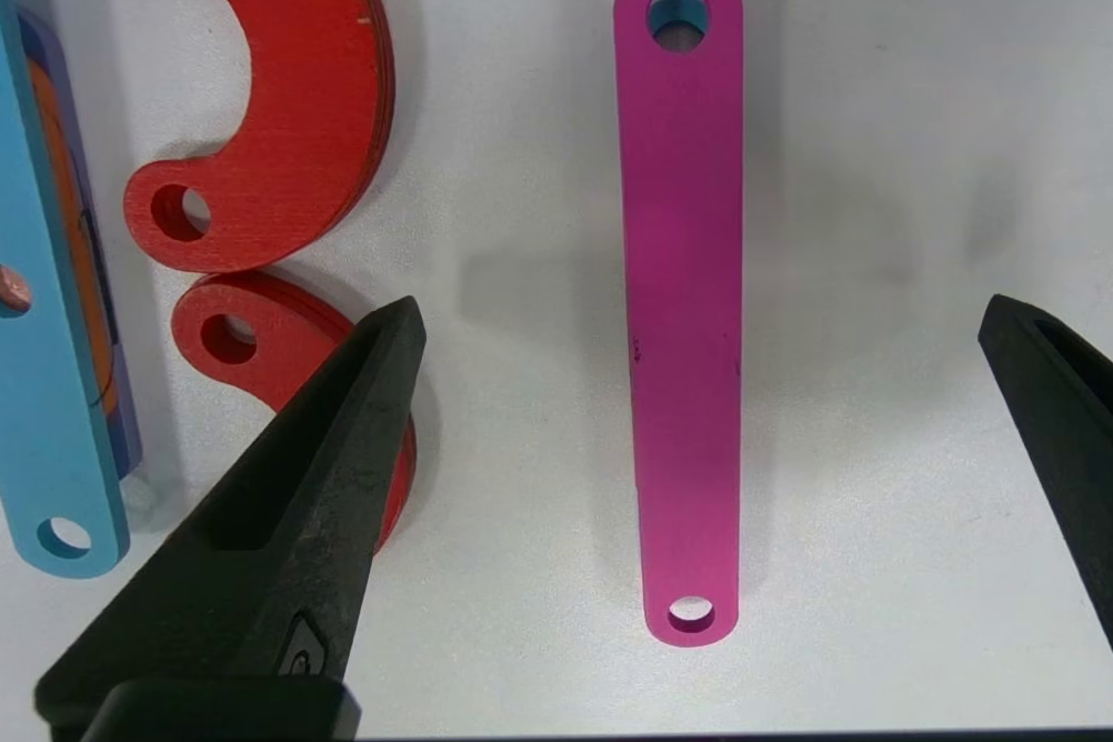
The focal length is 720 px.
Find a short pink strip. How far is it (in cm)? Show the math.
Location: (683, 312)
Opposite edges: (627, 301), (742, 301)
Span in pixels = 742 - 627 = 115 px
Real span ≈ 2.0 cm
Distance = focal length × real span / span in pixels = 720 × 2.0 / 115 = 12.5 cm
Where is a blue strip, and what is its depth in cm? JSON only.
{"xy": [18, 288], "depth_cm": 12.4}
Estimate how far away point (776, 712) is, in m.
0.173
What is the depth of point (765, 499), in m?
0.152
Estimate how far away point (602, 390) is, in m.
0.142
